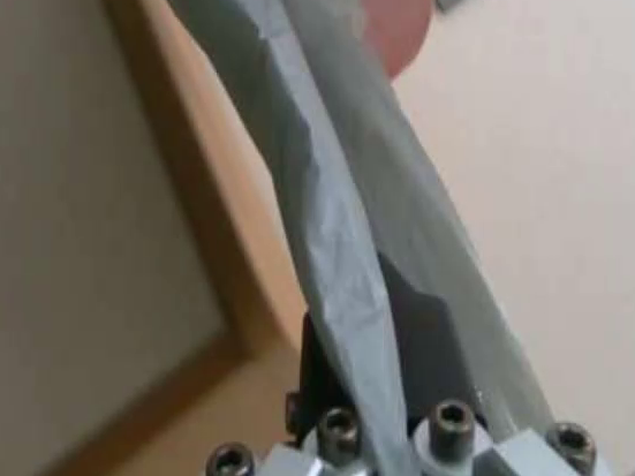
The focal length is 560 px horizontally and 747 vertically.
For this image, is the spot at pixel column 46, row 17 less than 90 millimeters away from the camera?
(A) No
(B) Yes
A
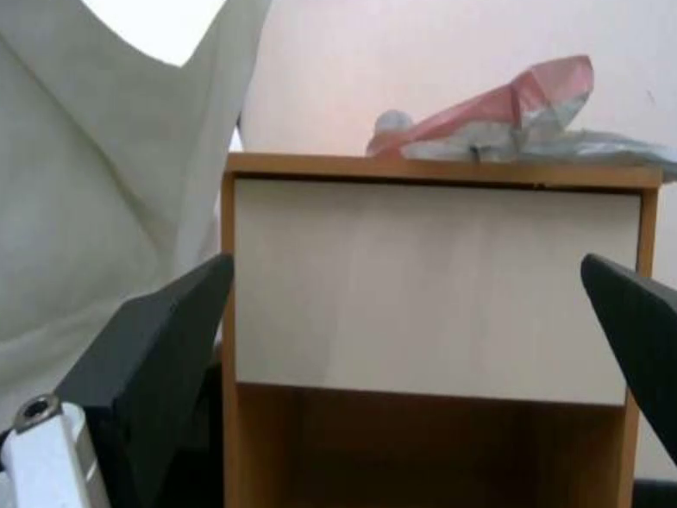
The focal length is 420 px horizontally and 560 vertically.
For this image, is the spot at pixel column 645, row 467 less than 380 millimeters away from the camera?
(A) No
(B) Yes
A
